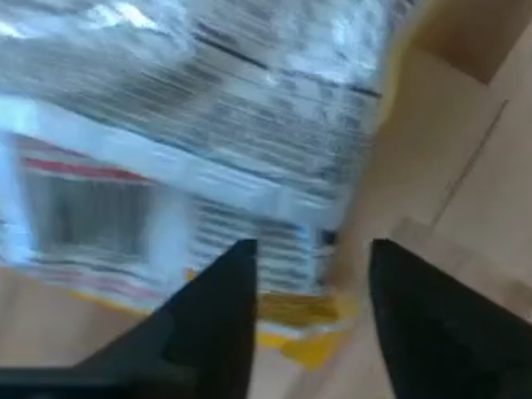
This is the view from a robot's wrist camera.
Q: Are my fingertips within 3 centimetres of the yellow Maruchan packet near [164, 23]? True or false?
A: false
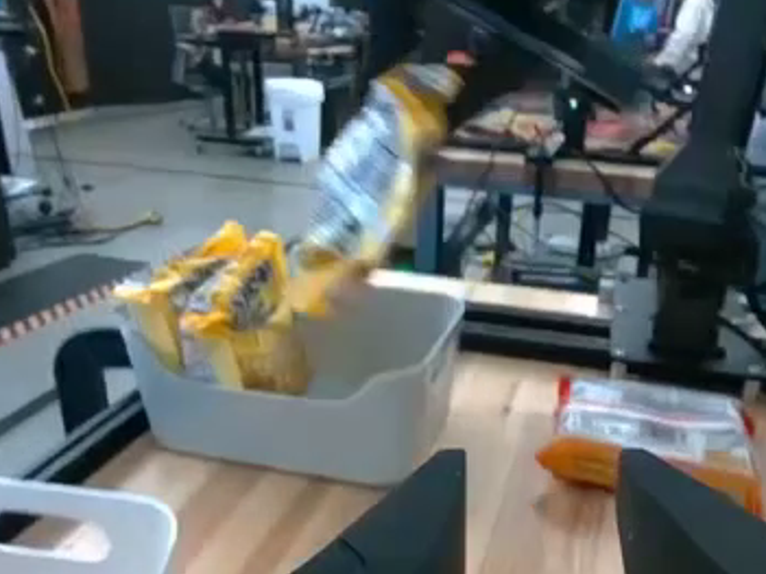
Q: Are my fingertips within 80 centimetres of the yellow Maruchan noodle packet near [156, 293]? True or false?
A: true
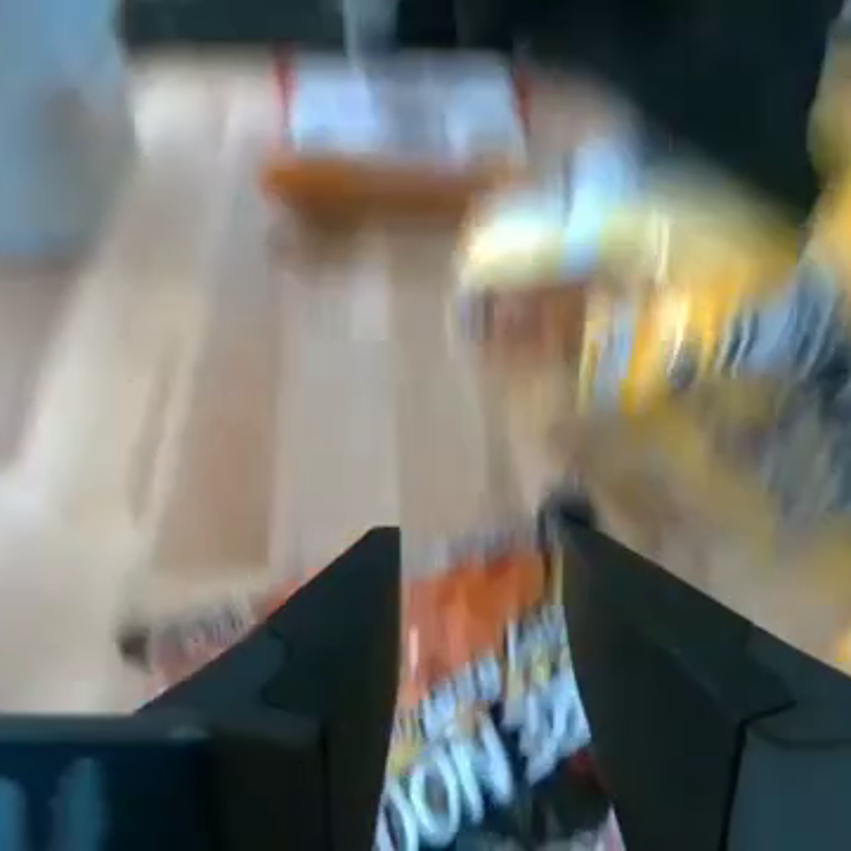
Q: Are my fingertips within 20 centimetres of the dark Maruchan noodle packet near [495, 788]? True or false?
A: true
